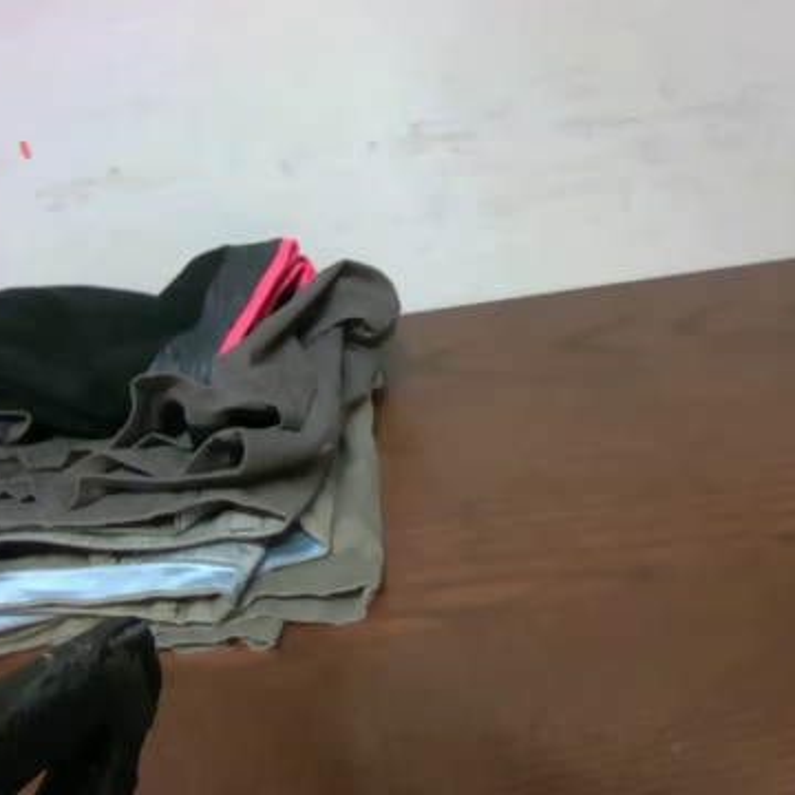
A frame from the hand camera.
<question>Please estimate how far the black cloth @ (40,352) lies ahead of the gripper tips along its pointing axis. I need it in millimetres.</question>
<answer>296 millimetres along the approach axis.</answer>
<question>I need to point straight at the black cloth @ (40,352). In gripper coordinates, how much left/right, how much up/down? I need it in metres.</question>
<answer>It's 0.257 metres left and 0.079 metres down.</answer>
